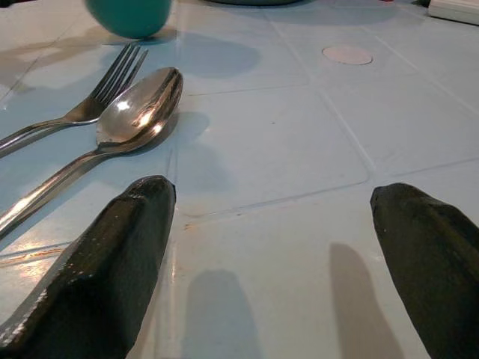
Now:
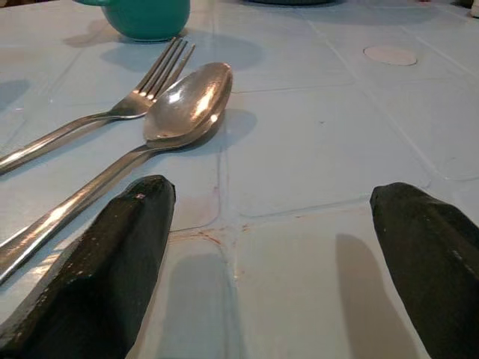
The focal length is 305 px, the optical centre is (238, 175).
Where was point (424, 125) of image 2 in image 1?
[371, 122]
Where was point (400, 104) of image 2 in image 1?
[350, 102]
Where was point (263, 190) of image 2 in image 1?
[208, 190]
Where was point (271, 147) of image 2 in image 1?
[220, 148]
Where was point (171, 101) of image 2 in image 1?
[121, 107]
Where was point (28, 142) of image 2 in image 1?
out of view
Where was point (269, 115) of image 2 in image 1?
[223, 117]
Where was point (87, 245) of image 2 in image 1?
on the gripper
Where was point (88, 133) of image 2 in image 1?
[40, 139]
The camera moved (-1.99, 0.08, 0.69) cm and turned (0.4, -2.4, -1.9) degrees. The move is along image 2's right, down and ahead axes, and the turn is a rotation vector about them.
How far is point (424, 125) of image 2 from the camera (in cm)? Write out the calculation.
Match in image 1: (371, 122)
Lens distortion: small
With the camera's turn undone = (371, 122) rotated by (-0.4, 2.4, 1.9) degrees = (388, 128)
Disparity in x = 388 - 424 = -36 px
Pixels from centre = 388 - 238 = 150 px
Depth = (focal length * move right - pixels from centre * move ahead) / disparity = (305 * (-1.99) - 150 * 0.69) / (-36) = (-606.95 - 103.5) / (-36) = -710.45 / (-36) = 19.7 cm
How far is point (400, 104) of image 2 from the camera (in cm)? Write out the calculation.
Match in image 1: (350, 102)
Lens distortion: small
With the camera's turn undone = (350, 102) rotated by (-0.4, 2.4, 1.9) degrees = (367, 107)
Disparity in x = 367 - 400 = -33 px
Pixels from centre = 367 - 238 = 129 px
Depth = (focal length * move right - pixels from centre * move ahead) / disparity = (305 * (-1.99) - 129 * 0.69) / (-33) = (-606.95 - 89.01) / (-33) = -695.96 / (-33) = 21.1 cm
